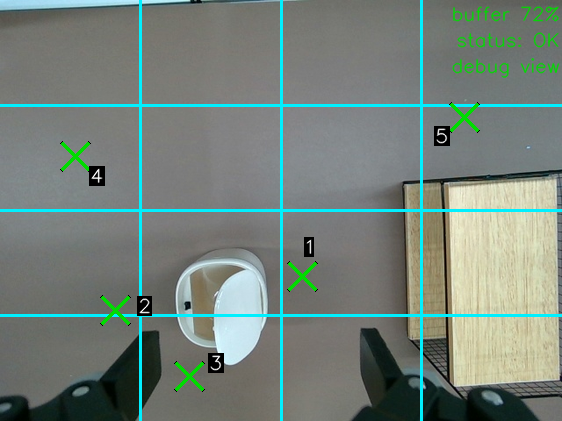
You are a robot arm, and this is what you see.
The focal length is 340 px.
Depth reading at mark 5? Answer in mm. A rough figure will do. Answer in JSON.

{"result_mm": 619}

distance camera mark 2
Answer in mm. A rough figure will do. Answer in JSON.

{"result_mm": 624}

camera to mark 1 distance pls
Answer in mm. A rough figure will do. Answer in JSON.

{"result_mm": 629}

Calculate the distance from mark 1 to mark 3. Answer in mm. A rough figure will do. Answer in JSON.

{"result_mm": 286}

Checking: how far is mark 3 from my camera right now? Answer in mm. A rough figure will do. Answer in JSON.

{"result_mm": 634}

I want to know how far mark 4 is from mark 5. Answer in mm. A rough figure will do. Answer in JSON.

{"result_mm": 712}

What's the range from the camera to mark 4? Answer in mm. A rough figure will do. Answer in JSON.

{"result_mm": 607}

